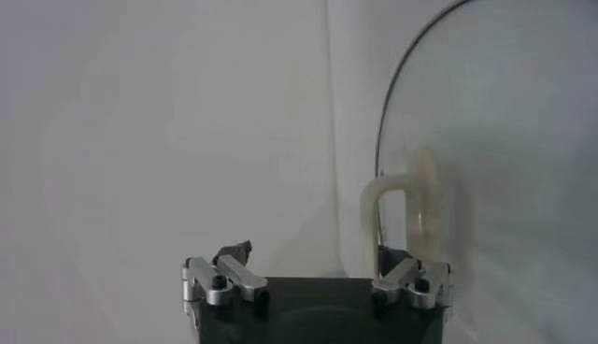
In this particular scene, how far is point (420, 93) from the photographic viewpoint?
22.7cm

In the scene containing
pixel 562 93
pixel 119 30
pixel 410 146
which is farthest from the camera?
pixel 119 30

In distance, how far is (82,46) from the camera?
1.455 ft

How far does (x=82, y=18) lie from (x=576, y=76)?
555 millimetres

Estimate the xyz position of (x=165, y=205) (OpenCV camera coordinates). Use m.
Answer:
(-0.228, 0.054, 0.519)

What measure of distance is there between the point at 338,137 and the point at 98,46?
38.2cm

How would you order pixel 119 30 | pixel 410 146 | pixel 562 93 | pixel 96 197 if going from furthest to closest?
pixel 96 197 → pixel 119 30 → pixel 410 146 → pixel 562 93

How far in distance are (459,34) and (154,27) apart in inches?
16.96

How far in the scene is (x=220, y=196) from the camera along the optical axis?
527 millimetres

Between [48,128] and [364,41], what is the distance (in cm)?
48.2

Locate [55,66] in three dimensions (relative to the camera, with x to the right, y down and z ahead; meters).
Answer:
(-0.359, -0.155, 0.446)

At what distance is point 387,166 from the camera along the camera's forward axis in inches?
11.90

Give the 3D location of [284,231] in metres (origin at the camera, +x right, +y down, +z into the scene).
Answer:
(-0.029, 0.105, 0.557)

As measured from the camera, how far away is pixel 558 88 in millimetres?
129

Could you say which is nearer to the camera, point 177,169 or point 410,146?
point 410,146

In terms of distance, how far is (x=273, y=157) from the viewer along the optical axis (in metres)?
0.521

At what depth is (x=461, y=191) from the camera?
197 mm

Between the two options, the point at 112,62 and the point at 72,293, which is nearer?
the point at 112,62

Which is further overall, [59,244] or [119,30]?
[59,244]

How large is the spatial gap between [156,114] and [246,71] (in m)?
0.156

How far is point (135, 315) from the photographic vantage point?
56.4 cm

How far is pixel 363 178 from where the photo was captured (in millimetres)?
391

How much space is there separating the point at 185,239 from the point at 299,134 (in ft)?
0.890
